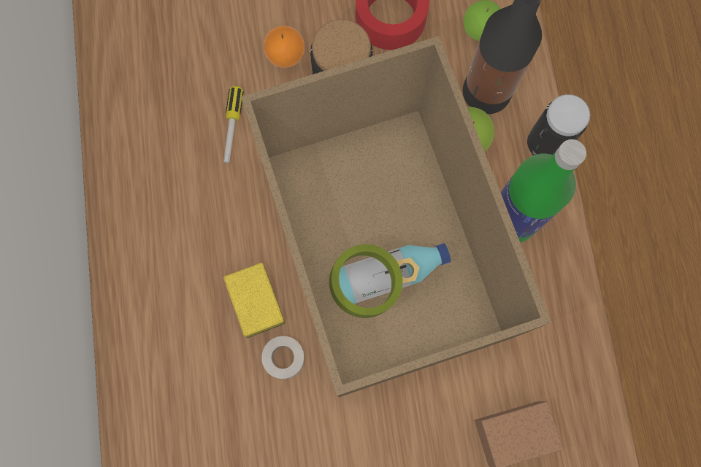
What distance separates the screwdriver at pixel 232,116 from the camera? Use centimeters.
112.7 centimetres.
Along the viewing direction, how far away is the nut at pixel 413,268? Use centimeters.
102.2 centimetres.
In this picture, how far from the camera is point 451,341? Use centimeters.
107.0 centimetres.
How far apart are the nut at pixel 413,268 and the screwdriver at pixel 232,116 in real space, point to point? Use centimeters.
36.2 centimetres.
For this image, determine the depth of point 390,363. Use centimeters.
106.3 centimetres.
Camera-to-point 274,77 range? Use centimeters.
116.3 centimetres.
